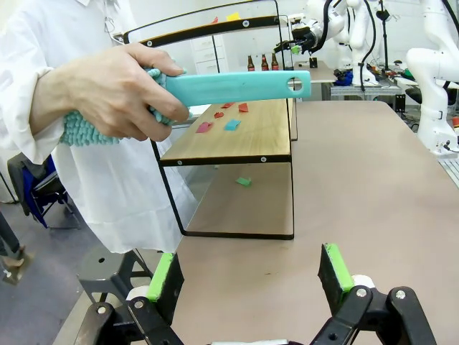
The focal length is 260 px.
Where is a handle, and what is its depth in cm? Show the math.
Location: (239, 86)
Endpoints: (237, 73), (239, 101)
Size in pixels = √((239 − 237)² + (101 − 73)²) = 28 px
Actual size ≈ 2.6 cm
Distance from the camera = focal length × actual size ÷ size in pixels = 260 × 2.6 ÷ 28 = 24.1 cm
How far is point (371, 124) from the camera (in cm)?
76.5
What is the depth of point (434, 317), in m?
0.236
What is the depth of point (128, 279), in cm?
107.6
